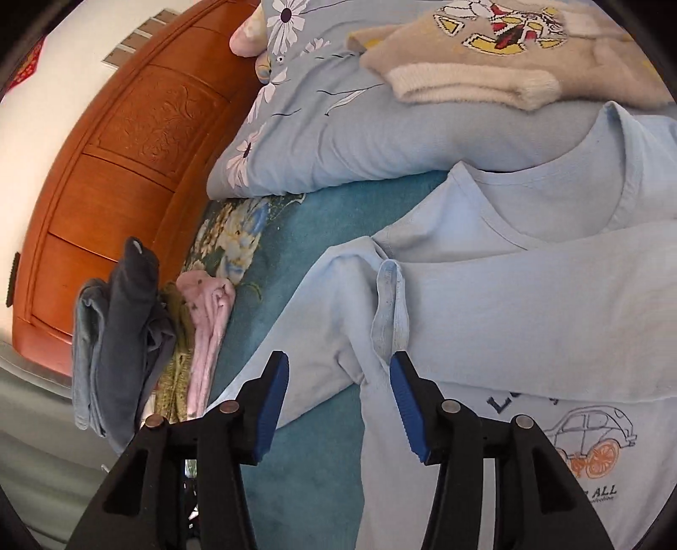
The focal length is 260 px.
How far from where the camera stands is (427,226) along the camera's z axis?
197mm

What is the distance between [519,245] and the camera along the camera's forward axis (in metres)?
0.148

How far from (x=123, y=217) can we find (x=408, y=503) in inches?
34.87

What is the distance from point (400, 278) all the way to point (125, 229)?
79.3cm

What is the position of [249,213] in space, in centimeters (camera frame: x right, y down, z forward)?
(-17.7, -15.4, 48.3)

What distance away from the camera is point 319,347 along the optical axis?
9.59 inches

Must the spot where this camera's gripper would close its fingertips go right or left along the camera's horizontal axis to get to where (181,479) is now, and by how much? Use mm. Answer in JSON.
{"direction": "left", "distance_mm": 51}

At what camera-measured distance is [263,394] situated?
86 mm

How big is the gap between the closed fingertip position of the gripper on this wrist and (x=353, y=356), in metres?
0.089

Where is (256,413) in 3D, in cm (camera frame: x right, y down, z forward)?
(-2.7, 4.1, 7.6)

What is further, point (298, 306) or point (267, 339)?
point (267, 339)

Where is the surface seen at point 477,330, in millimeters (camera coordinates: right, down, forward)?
(100, 28, 166)

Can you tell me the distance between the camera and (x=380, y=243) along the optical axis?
0.218m

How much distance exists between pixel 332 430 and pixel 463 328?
0.487ft

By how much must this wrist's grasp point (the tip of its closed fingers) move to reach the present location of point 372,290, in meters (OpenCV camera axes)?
(0.026, -0.037, 0.070)

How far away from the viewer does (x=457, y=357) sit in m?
0.170

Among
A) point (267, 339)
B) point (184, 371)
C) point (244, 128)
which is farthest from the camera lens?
point (244, 128)

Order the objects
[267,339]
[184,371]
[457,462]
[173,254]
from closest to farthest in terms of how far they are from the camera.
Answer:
[457,462] < [267,339] < [184,371] < [173,254]

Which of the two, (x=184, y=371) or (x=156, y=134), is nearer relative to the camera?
(x=184, y=371)

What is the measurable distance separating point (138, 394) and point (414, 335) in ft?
1.318

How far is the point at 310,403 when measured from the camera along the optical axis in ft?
0.794

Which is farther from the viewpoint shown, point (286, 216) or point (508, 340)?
point (286, 216)

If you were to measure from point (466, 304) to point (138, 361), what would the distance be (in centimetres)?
40.6

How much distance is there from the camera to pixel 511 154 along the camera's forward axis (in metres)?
0.147

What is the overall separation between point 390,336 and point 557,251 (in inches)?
5.34

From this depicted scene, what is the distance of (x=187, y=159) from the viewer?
0.658m

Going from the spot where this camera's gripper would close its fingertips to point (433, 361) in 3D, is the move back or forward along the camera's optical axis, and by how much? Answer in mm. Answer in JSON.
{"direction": "forward", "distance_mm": 51}
